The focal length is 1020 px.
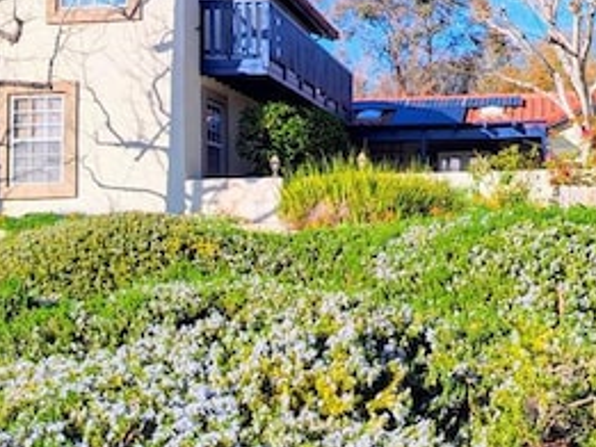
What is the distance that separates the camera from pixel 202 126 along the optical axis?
60.8 ft

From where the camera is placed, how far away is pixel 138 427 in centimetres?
299

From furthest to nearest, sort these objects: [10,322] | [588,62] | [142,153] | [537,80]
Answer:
[537,80] > [588,62] > [142,153] > [10,322]

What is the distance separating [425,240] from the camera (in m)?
6.18

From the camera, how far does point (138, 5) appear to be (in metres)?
17.7

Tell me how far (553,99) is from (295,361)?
28900mm

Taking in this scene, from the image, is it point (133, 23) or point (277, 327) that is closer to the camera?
point (277, 327)

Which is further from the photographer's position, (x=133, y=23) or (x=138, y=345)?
(x=133, y=23)

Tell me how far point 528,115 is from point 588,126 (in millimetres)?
6805

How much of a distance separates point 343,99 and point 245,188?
28.5 feet

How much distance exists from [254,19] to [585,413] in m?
15.4

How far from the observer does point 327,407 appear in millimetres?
3146

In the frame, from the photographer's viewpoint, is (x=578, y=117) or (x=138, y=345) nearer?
(x=138, y=345)

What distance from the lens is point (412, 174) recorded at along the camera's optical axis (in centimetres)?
1262

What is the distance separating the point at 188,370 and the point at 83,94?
1520 centimetres

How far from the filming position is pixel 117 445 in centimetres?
294

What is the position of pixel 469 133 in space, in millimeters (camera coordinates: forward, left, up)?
(27976, -4758, 2507)

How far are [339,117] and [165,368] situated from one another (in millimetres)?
20371

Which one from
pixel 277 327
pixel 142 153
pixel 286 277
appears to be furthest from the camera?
pixel 142 153

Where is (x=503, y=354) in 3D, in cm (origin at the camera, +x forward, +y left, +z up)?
(371, -75, -48)

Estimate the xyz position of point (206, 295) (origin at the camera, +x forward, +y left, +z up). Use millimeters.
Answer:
(4457, 379, -303)

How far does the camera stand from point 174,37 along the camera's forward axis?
17.5m

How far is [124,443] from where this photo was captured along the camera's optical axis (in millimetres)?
2947
